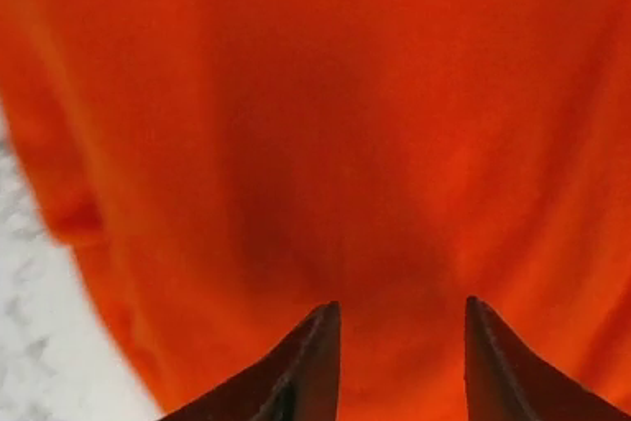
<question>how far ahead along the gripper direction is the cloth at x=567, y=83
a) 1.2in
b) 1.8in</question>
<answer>b</answer>
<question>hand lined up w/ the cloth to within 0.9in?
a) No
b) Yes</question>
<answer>a</answer>
